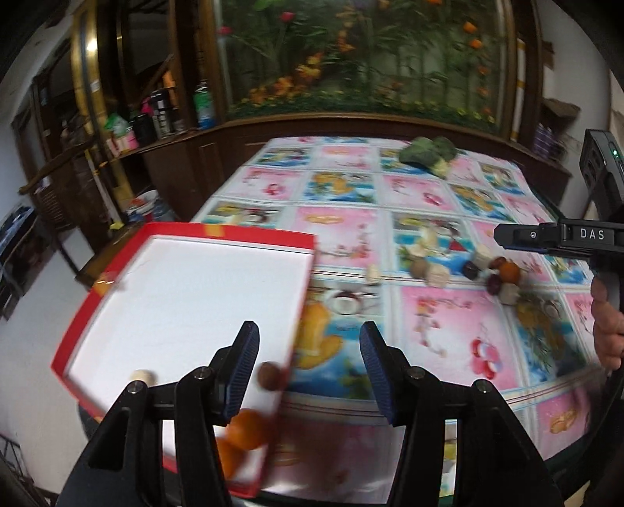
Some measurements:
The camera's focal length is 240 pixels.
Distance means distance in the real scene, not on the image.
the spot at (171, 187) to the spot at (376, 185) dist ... 154.1cm.
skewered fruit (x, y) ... Not in frame.
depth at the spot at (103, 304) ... 22.6cm.
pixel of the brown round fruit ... (270, 375)
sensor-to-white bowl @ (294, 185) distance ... No white bowl in view.
